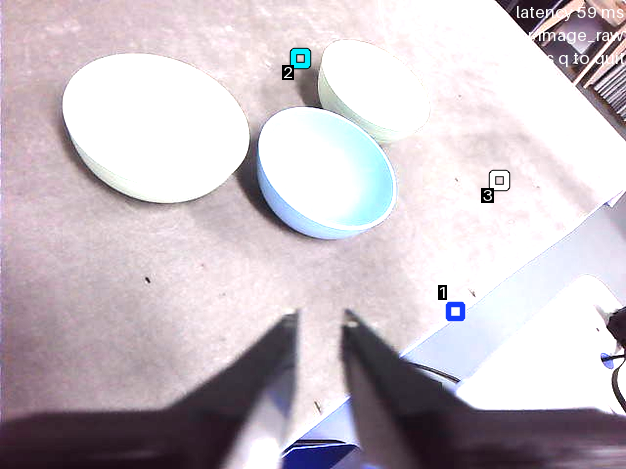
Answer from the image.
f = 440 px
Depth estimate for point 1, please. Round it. About 18 in from the camera.
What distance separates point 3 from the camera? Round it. Looks like 24 in.
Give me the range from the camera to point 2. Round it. Around 22 in.
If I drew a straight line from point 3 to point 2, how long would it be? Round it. Around 12 in.
